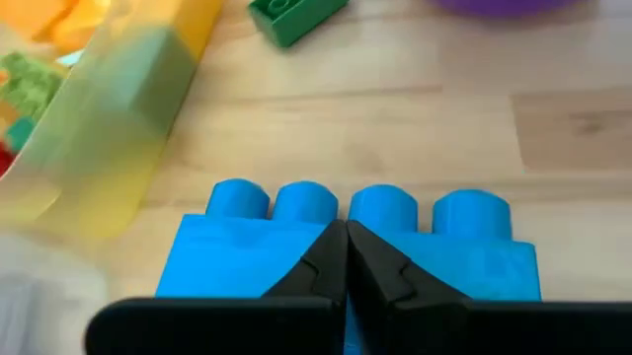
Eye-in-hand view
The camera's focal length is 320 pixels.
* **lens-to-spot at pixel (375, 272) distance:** 0.070 metres
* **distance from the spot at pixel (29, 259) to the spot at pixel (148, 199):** 0.068 metres
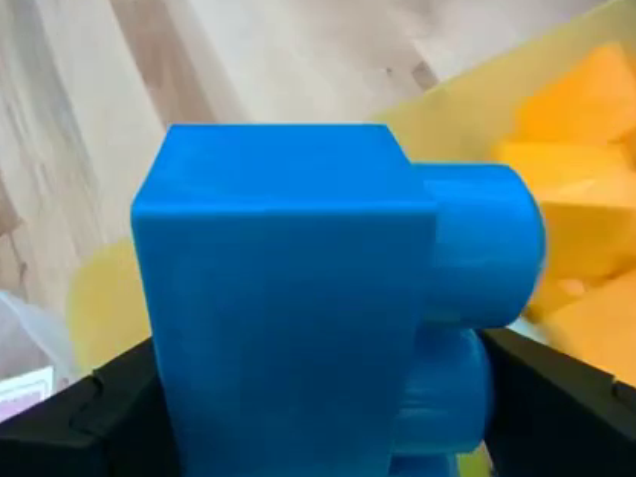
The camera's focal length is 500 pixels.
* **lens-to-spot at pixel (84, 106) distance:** 0.275 metres
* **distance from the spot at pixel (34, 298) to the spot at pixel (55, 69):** 0.139 metres
